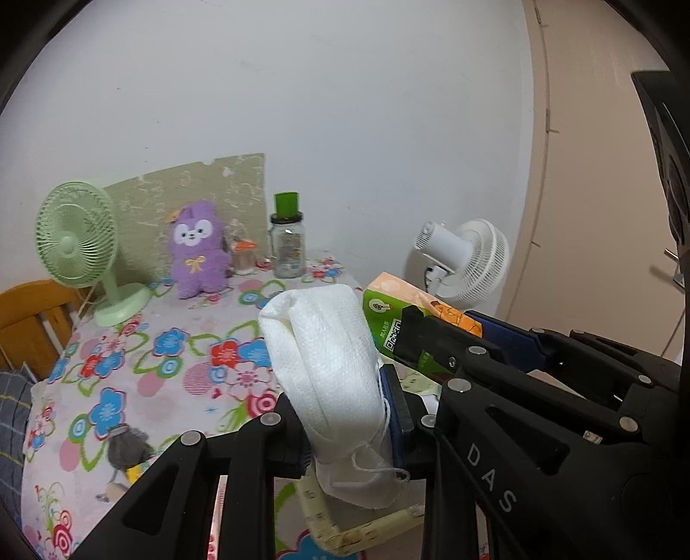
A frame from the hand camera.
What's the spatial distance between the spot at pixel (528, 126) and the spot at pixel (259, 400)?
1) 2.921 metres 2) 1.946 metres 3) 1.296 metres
3
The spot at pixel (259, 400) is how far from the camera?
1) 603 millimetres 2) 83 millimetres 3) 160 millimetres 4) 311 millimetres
4
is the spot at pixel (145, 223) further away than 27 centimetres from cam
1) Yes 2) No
1
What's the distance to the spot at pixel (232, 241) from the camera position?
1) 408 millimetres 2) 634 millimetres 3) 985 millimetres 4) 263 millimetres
2
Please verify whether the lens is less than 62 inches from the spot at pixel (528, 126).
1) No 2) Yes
2
